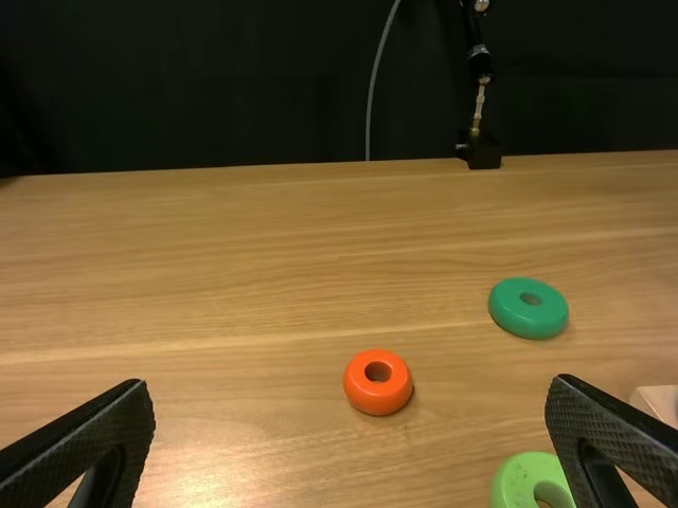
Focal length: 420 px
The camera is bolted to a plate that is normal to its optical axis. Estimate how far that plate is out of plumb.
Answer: 34°
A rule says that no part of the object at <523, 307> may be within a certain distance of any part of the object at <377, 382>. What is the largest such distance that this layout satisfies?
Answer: 0.09 m
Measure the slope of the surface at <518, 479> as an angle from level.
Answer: 2°
